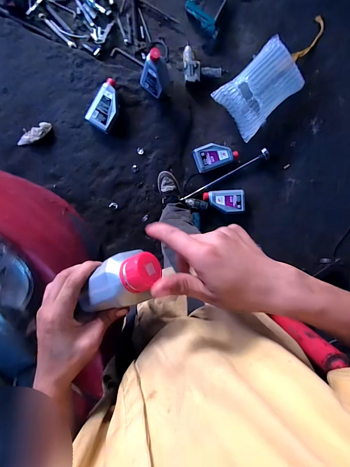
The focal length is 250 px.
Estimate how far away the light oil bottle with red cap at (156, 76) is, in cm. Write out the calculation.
Endpoints: (159, 49), (147, 92)
Actual size ≈ 20.3 cm
Apparent size = √((159 - 147)² + (92 - 49)²) = 45 px
Depth = focal length × actual size / apparent size = 250 × 20.3 / 45 = 112.8 cm
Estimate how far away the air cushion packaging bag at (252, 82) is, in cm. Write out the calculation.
Endpoints: (230, 115), (292, 57)
Actual size ≈ 42.2 cm
Apparent size = √((292 - 230)² + (115 - 57)²) = 85 px
Depth = focal length × actual size / apparent size = 250 × 42.2 / 85 = 124.1 cm
